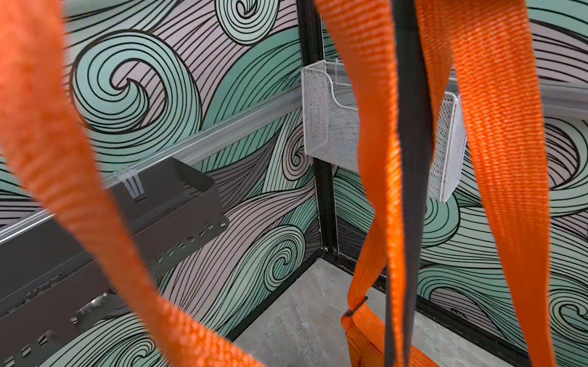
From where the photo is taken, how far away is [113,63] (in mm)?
433

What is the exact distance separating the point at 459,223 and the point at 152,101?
0.55 m

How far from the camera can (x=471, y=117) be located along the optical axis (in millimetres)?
115

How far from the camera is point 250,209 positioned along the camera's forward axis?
2.208 ft

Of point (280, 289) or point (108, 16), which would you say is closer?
point (108, 16)

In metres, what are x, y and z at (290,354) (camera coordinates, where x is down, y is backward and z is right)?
(0.315, -0.625, -0.006)

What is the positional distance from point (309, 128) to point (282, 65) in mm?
124

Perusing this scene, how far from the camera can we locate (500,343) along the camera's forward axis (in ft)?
2.02

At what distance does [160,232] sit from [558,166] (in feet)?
1.72

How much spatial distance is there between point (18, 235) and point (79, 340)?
8.02 inches

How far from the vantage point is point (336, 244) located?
2.866ft

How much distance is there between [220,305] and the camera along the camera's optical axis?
26.49 inches

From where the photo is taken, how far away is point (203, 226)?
393 millimetres

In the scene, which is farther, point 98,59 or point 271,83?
point 271,83

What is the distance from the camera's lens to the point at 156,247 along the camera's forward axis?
356 millimetres

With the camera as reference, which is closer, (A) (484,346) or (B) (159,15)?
(B) (159,15)

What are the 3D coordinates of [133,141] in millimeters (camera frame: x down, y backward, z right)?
(-53, -473, -226)

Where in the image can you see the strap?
(491, 111)
